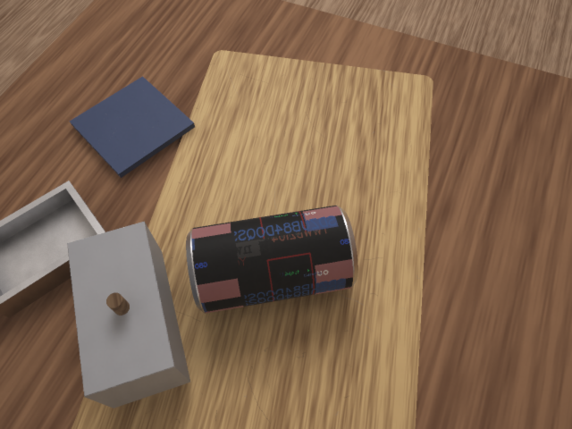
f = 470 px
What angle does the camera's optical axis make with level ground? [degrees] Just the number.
61
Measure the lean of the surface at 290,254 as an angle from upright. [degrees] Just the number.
67
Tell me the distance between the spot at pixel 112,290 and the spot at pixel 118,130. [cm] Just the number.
19.6
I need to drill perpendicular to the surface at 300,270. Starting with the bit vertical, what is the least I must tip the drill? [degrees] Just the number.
46
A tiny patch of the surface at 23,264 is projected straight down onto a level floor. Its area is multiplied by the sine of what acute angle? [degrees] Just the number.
90
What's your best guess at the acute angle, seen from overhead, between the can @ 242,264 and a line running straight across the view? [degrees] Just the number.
10
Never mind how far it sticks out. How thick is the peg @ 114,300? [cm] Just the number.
1.1
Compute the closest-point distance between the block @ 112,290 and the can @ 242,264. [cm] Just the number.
2.1
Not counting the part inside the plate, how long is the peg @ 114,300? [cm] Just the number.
1.6
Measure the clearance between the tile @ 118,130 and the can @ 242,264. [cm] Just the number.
11.5
